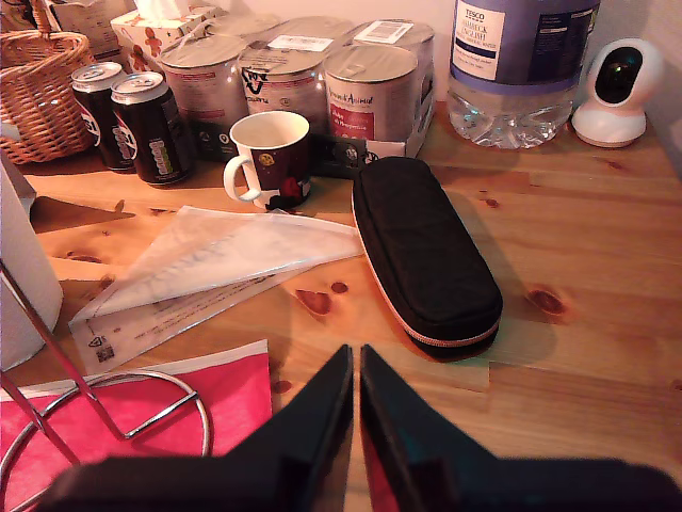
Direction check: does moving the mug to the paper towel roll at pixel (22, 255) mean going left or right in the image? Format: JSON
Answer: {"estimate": "left"}
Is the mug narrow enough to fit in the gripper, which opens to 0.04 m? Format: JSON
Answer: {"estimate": false}
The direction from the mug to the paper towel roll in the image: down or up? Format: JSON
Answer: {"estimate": "down"}
